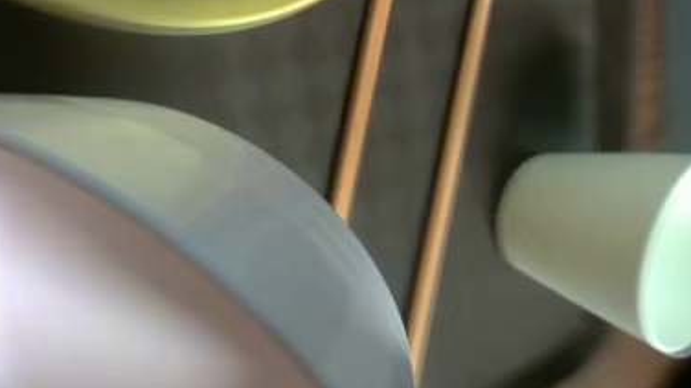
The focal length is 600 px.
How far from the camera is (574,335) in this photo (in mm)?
318

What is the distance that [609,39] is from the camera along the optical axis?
0.953 feet

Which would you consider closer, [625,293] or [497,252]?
[625,293]

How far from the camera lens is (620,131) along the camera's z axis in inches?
12.13

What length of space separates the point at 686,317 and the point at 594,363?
11.8 centimetres

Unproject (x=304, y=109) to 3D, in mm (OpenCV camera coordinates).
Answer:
(-14, -29, 213)

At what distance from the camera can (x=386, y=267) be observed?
24.4cm

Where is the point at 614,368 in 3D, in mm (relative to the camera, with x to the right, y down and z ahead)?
(166, 107, 347)

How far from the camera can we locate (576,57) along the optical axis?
0.280 meters

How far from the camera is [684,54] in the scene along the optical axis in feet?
1.007

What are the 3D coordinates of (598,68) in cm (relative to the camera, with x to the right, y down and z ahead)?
(12.6, -6.2, 28.9)

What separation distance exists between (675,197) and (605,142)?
108 millimetres

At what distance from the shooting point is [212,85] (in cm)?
19.6

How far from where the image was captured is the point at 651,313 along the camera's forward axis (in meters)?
0.209

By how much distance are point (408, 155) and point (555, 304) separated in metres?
0.130

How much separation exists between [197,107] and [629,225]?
15.3 cm

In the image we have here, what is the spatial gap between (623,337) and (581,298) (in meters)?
0.143

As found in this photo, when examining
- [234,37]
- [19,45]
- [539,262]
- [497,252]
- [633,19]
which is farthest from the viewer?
[633,19]

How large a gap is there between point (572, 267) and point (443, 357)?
2.97 inches

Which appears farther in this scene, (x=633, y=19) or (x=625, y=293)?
(x=633, y=19)

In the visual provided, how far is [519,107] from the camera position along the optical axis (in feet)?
0.874

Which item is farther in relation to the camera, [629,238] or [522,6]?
[522,6]

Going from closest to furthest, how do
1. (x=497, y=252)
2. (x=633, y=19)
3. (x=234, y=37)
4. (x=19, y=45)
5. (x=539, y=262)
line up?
(x=19, y=45), (x=234, y=37), (x=539, y=262), (x=497, y=252), (x=633, y=19)
